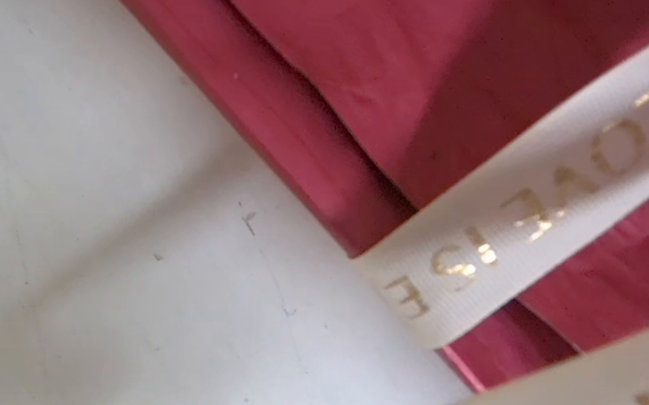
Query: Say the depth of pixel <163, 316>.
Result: The camera is 6 in from pixel <163, 316>.
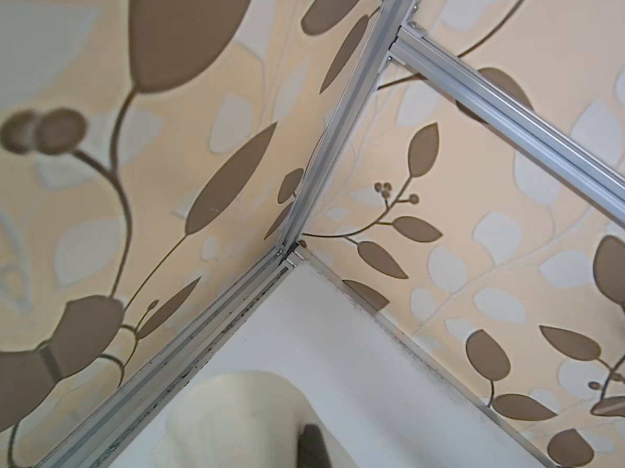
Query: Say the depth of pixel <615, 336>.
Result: The camera is 21 in from pixel <615, 336>.
